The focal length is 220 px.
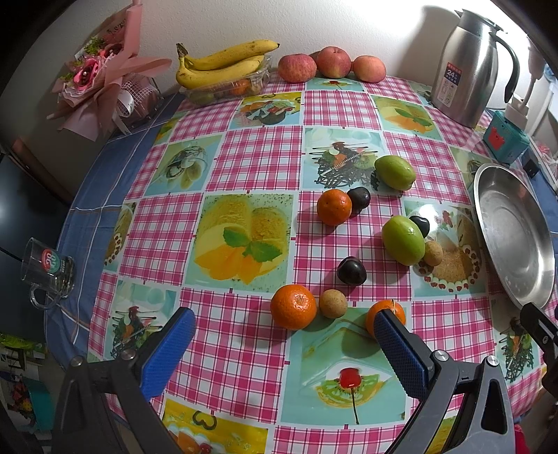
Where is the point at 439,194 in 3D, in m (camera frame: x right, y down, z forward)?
(0.207, -0.068, 0.223)

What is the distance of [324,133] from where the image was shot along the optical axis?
0.923 ft

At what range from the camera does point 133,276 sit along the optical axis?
0.776 feet

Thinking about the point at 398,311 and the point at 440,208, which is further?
the point at 440,208

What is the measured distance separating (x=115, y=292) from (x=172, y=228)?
129mm

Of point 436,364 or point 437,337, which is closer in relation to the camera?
point 436,364

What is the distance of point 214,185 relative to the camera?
26.8 centimetres

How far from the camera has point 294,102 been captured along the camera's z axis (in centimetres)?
31.9

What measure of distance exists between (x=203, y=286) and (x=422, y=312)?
0.23 m

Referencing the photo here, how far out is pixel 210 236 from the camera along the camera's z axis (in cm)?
24.2

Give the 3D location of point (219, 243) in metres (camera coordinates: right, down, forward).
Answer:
(-0.072, -0.003, 0.237)

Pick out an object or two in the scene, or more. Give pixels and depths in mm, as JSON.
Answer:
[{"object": "tablecloth", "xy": [244, 157], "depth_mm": 283}, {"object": "small brown fruit", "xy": [333, 303], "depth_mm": 175}]

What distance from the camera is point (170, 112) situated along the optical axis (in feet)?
1.27

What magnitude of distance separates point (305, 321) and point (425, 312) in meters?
0.13

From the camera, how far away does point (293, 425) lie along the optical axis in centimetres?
14.5

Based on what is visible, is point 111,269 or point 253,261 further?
point 111,269

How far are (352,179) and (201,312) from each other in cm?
23.4

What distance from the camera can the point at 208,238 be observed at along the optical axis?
0.792 feet
